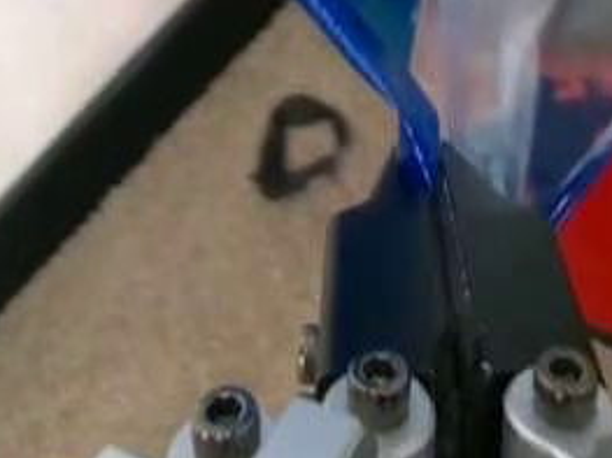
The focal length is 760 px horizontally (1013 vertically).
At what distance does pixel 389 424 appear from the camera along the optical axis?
0.297 ft

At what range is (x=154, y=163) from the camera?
0.52 m

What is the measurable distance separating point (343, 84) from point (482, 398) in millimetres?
387

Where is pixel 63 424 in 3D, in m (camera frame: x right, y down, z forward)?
(-0.143, 0.086, 0.458)

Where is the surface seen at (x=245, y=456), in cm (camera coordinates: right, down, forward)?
(-0.7, 2.0, 9.0)

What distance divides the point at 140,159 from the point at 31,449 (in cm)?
15.6

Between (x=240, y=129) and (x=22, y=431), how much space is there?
0.19m

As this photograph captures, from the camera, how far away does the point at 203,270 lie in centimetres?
45.9

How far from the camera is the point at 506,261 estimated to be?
0.11 meters

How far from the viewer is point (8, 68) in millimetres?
461

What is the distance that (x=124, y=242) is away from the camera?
19.65 inches

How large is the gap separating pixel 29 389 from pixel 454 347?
1.410 feet

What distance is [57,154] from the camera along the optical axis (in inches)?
19.57

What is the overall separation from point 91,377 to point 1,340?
3.45 inches

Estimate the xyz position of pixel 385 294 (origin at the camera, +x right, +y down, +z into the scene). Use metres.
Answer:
(0.012, 0.007, 0.110)

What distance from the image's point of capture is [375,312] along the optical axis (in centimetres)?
10.6

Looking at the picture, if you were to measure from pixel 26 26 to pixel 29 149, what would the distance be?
0.06 meters

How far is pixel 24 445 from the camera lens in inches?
18.31
